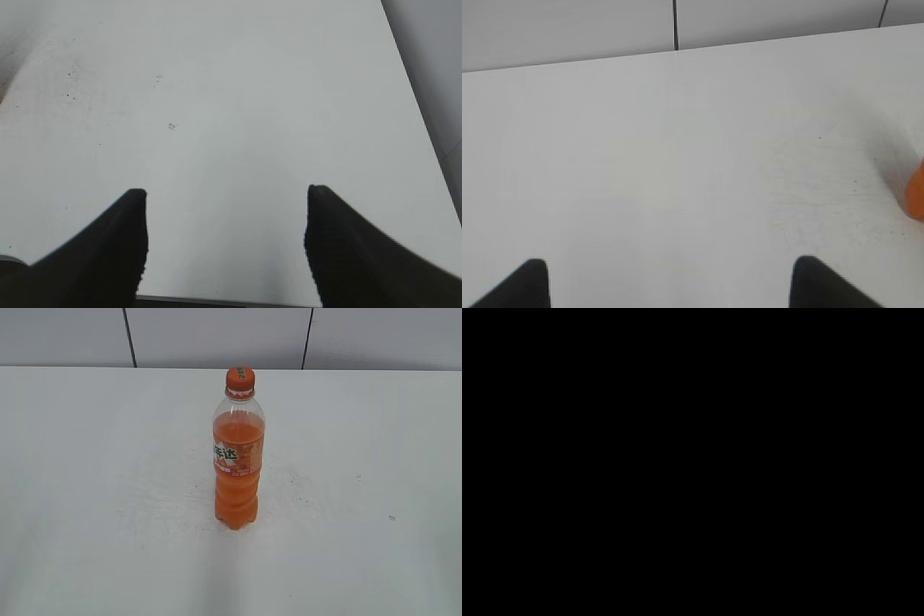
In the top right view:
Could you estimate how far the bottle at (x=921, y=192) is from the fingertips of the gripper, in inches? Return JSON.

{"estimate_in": 16.7}

